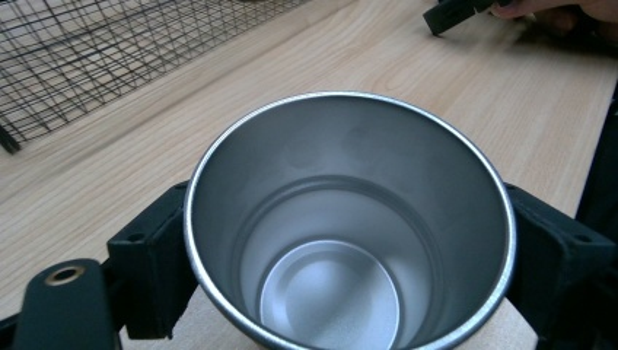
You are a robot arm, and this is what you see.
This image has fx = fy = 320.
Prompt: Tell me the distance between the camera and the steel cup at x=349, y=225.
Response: Roughly 5.0 inches.

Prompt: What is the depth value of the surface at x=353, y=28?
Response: Roughly 12.2 inches.

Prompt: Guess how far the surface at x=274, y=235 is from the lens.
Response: Roughly 4.7 inches.

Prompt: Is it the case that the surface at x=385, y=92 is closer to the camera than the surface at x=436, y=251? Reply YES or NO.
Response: NO.

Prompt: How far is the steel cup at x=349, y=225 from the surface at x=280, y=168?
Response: Roughly 1.7 inches.

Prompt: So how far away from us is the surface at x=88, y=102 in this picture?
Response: Roughly 9.1 inches.

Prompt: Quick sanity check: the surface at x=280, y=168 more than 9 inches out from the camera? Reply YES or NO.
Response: NO.

